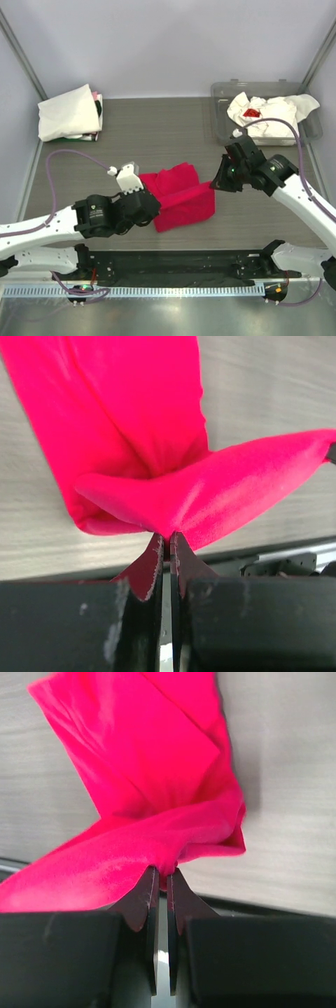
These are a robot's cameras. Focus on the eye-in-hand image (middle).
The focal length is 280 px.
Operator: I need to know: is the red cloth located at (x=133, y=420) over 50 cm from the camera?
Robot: no
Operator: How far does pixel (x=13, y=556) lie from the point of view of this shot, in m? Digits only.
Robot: 0.286
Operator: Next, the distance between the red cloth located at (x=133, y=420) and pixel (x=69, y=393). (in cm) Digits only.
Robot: 7.3
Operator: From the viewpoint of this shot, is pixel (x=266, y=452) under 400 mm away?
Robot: yes
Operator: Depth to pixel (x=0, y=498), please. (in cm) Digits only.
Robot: 27.6
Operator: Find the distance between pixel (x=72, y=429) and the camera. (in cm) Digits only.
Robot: 29.3
